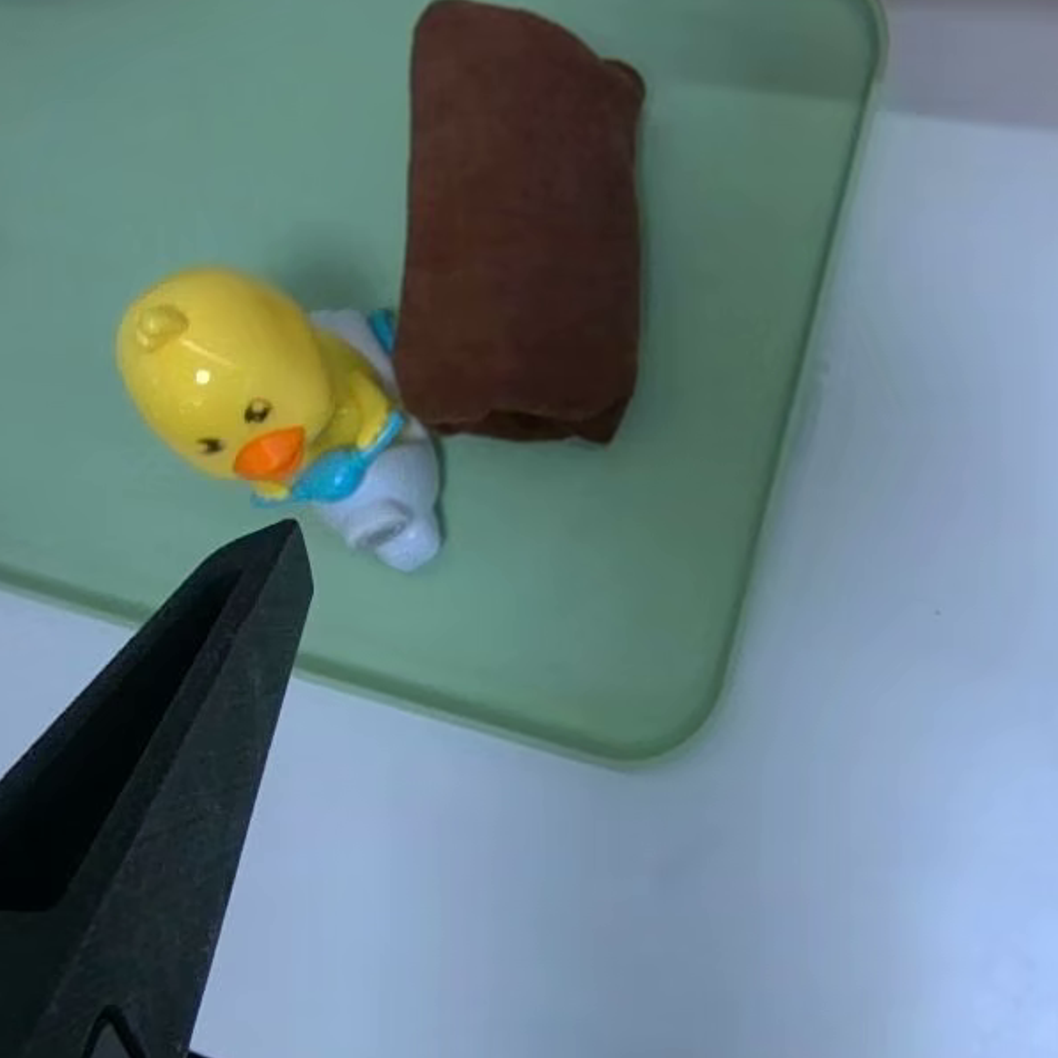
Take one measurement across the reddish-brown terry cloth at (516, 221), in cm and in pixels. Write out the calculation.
Actual span ≈ 7.0 cm
Edge pixels: (410, 215), (640, 229)
Span in pixels = √((640 − 410)² + (229 − 215)²) = 230 px
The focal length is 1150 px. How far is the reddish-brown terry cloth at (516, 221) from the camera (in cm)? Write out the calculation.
Distance = focal length × actual span / span in pixels = 1150 × 7.0 / 230 = 35.0 cm
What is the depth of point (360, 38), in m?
0.422
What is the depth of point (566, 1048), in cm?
37.5
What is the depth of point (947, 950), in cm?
34.8
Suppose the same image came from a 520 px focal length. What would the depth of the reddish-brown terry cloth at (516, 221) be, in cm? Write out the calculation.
Distance = focal length × actual span / span in pixels = 520 × 7.0 / 230 = 15.8 cm
